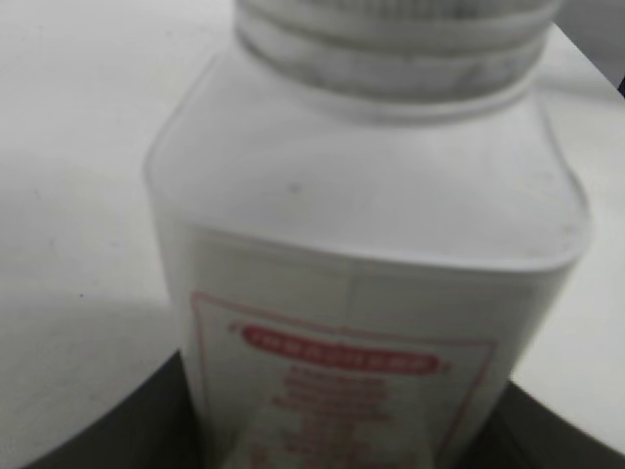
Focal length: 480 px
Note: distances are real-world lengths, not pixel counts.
Measured point to point, point (45, 136) and point (90, 285) are 8.7 centimetres apart.
Point (620, 299) has a depth from the camera of 18.0 centimetres.
Point (58, 38) is at a depth of 26.8 centimetres.
Comparing point (90, 285) with point (611, 151), the nearer to the camera is point (90, 285).
The depth of point (517, 368) is 15.1 centimetres.
Point (45, 136) sits 20.2 centimetres from the camera.
